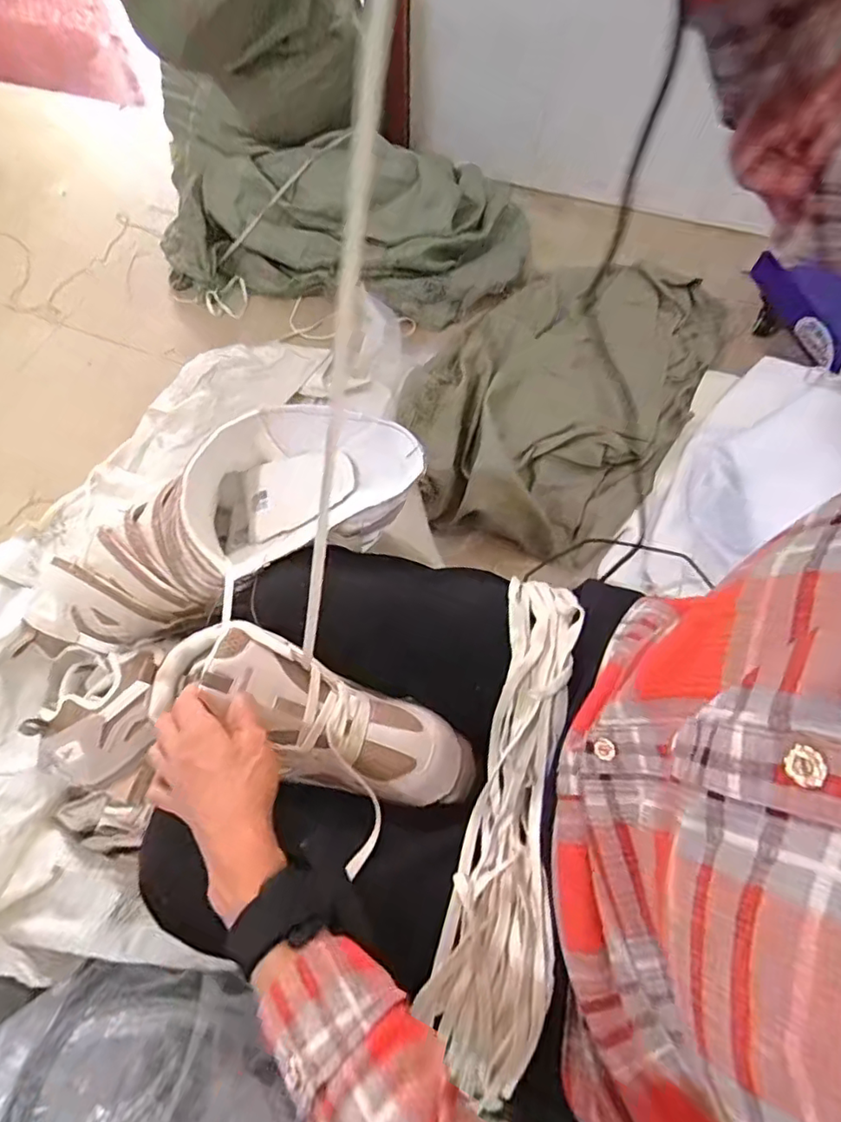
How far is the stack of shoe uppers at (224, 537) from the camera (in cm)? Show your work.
Opposite edges: (24, 619), (415, 437)
Physical span ≈ 43.8 cm
Span in pixels = √((415 - 24)² + (619 - 437)²) = 431 px
Focal length ≈ 570 px
Distance = focal length · physical span / span in pixels = 570 · 43.8 / 431 = 57.9 cm
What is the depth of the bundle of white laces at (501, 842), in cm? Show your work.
Opposite edges: (574, 593), (460, 1091)
Physical span ≈ 37.1 cm
Span in pixels = √((574 - 460)² + (1091 - 593)²) = 511 px
Distance = focal length · physical span / span in pixels = 570 · 37.1 / 511 = 41.4 cm
